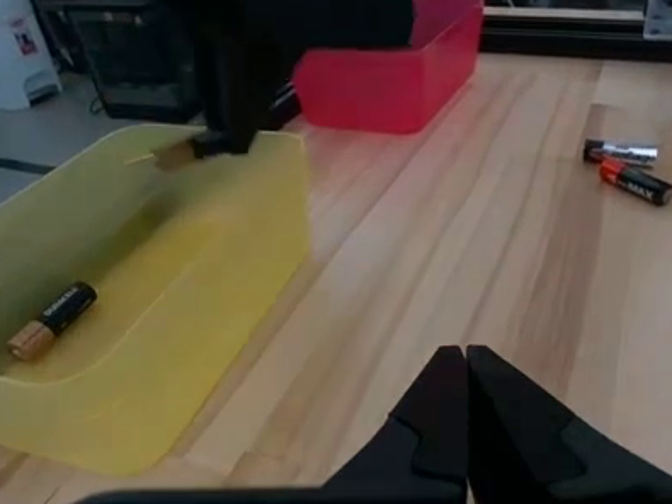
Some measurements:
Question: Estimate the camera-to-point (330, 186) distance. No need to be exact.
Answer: 398 millimeters

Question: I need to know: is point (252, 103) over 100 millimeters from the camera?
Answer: yes

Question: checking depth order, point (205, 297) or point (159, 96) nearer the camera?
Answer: point (205, 297)

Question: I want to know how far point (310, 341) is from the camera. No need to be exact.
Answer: 276 millimeters

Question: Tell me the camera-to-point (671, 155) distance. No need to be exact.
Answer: 368 millimeters

